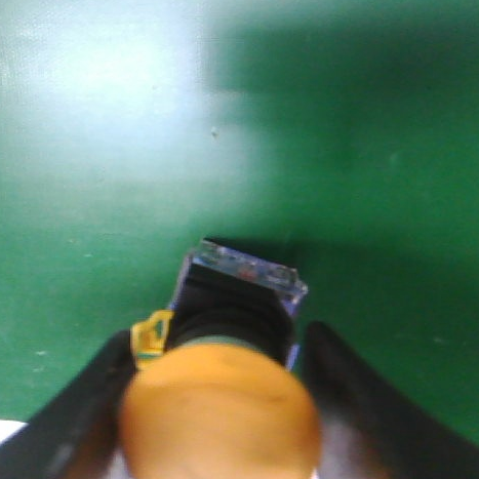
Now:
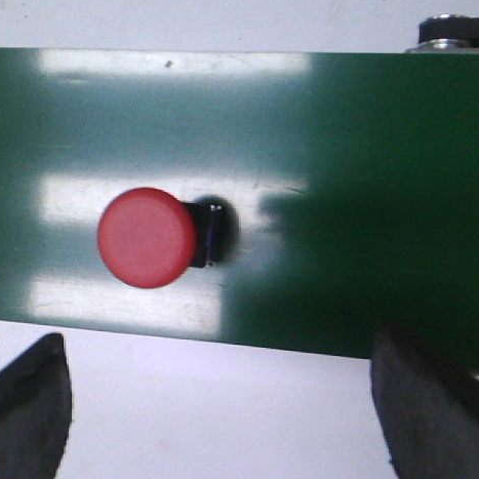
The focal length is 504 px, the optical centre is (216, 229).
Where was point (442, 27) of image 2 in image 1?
out of view
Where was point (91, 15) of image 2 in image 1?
out of view
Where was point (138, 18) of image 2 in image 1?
out of view
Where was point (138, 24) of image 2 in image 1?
out of view
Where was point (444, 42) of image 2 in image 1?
out of view
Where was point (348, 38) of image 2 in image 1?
out of view
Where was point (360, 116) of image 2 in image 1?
out of view
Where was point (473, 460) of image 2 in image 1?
on the gripper
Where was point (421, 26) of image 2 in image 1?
out of view
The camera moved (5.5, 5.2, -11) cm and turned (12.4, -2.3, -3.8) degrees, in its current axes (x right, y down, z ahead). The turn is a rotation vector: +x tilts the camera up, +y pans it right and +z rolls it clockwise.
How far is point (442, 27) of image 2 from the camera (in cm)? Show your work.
Same point in image 1: out of view, so can't triangulate
Depth by eye ≈ 26.0 cm
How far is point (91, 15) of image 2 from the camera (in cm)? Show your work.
Same point in image 1: out of view, so can't triangulate
Depth by eye ≈ 33.3 cm
